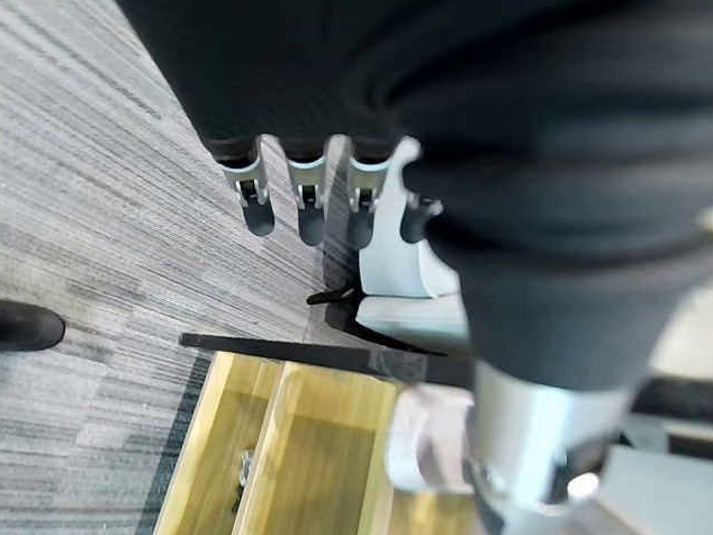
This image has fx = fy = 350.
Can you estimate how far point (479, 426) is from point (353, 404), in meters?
About 0.44 meters.
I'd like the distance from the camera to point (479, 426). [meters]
About 0.08 meters.
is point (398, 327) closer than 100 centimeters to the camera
Yes.
